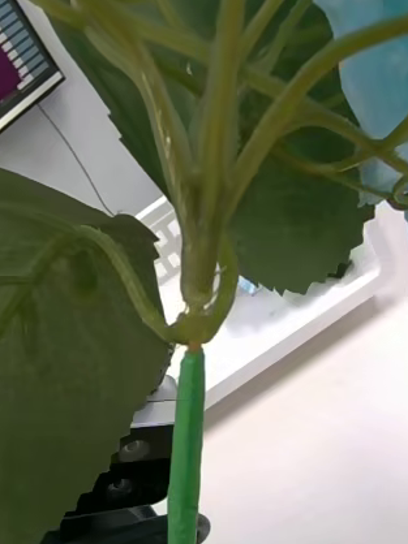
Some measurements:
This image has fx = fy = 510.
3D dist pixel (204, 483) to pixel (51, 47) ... 1884mm
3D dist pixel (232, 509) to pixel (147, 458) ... 338mm
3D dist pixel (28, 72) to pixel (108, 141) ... 397mm
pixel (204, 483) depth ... 483mm
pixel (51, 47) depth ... 1946mm
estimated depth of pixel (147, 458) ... 155mm
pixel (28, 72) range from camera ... 1904mm
